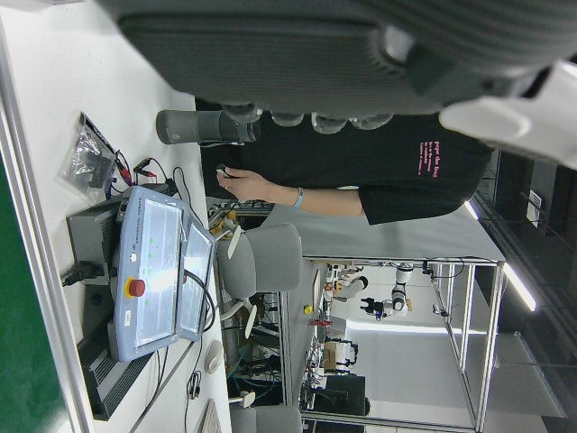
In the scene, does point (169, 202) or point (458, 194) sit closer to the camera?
point (169, 202)

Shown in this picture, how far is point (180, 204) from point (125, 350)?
30.2 cm

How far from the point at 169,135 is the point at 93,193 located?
26.8 centimetres

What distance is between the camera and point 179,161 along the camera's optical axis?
102.3 centimetres

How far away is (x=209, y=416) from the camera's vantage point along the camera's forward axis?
1.26 metres

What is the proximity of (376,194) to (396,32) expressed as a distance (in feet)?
3.54

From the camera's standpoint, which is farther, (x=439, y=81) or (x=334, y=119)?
(x=334, y=119)

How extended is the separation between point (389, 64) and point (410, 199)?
107.8 centimetres

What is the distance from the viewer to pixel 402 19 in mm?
67

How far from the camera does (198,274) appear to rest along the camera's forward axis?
99.4 cm

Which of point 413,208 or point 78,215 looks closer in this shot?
point 78,215

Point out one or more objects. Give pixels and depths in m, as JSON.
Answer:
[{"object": "black shirt", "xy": [397, 172], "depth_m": 1.074}]

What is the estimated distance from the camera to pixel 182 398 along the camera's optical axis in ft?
3.50

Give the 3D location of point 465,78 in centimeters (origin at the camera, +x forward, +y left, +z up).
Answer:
(7.8, -3.3, 2.5)

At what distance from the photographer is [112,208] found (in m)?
0.70

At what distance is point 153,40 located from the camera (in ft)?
0.27

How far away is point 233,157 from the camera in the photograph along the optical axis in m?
1.18

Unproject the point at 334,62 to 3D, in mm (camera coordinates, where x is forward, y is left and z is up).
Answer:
(82, -9, 30)
